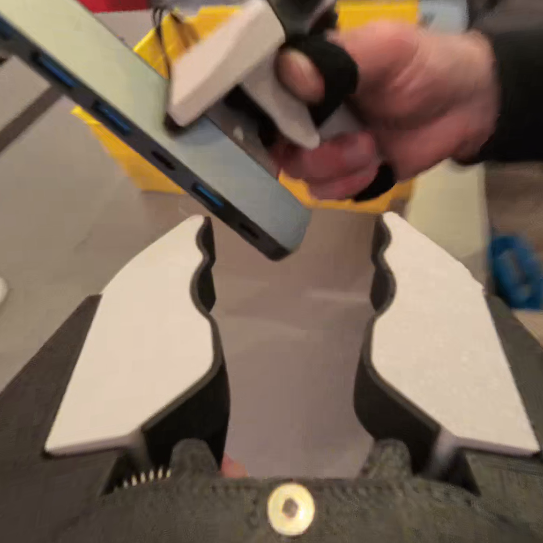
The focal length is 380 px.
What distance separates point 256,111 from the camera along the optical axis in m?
0.184

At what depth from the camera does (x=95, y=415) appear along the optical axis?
0.068m

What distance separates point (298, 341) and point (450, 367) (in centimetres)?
22.0

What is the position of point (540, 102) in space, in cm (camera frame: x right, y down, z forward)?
(15.9, -10.0, 20.7)

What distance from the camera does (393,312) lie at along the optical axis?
0.276ft

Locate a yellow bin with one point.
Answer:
(146, 174)

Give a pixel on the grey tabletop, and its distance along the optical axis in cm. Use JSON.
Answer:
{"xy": [4, 187], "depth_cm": 45.4}

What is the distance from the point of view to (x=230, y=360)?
11.36 inches

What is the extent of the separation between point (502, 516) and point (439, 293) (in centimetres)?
4.9

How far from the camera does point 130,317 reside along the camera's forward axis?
8.7 centimetres

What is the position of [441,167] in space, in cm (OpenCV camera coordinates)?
(17.6, -10.8, 37.2)

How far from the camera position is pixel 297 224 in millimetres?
139

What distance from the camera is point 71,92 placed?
0.110 meters

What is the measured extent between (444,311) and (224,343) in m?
0.231

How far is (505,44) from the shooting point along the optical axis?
199 mm
